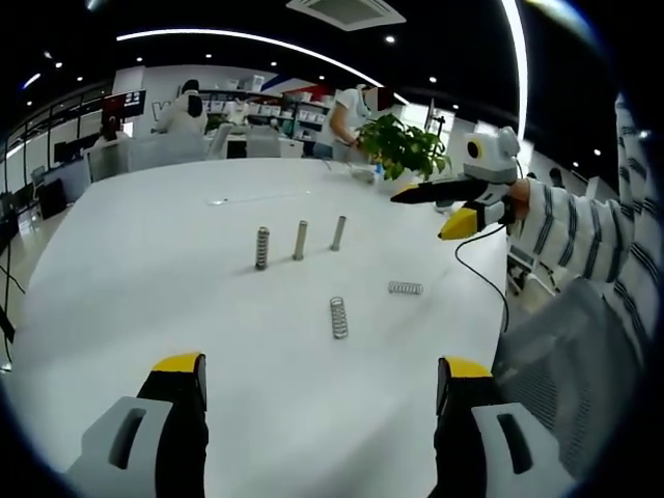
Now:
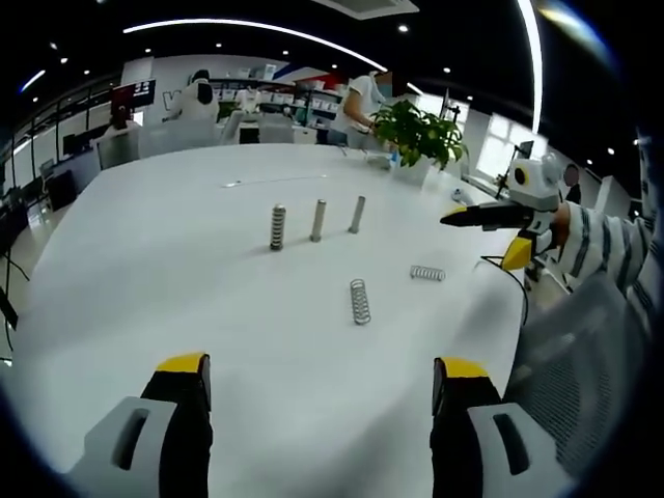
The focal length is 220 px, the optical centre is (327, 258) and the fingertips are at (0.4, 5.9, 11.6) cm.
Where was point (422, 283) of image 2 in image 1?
[401, 298]
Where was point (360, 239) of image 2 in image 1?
[341, 256]
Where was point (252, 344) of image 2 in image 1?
[241, 359]
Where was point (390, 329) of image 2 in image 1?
[370, 344]
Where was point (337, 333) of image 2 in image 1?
[319, 348]
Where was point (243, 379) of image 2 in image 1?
[235, 390]
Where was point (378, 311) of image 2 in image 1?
[357, 327]
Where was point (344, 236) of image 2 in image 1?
[326, 254]
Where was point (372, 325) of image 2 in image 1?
[352, 340]
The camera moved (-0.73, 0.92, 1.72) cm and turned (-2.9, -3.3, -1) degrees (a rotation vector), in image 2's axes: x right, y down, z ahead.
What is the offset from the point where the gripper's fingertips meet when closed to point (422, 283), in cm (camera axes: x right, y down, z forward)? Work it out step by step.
Match in image 1: (401, 298)
Lens distortion: small
Without the rotation = (401, 298) rotated by (2.9, 3.3, 1) degrees = (414, 289)
Shift in x = 414 - 422 = -8 px, too small to triangulate
Depth by eye ≈ 27.1 cm
Right of the camera ≈ 12.7 cm
Down from the camera ≈ 3.3 cm
From the fingertips = (right, down, depth) - fingertips = (12.7, 3.3, 27.1) - (0.4, 5.9, 11.6) = (12.3, -2.6, 15.5) cm
If I closed now, would that point be between the fingertips? no
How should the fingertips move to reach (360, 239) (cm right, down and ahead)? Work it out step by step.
Match in image 1: (341, 256)
Lens distortion: small
Without the rotation = (341, 256) rotated by (2.9, 3.3, 1) degrees = (354, 245)
Shift in x = 354 - 360 = -6 px, too small to triangulate
Depth by eye ≈ 33.6 cm
Right of the camera ≈ 5.2 cm
Down from the camera ≈ -3.0 cm
From the fingertips = (right, down, depth) - fingertips = (5.2, -3.0, 33.6) - (0.4, 5.9, 11.6) = (4.8, -8.9, 22.0) cm
If I closed now, would that point be between the fingertips? no
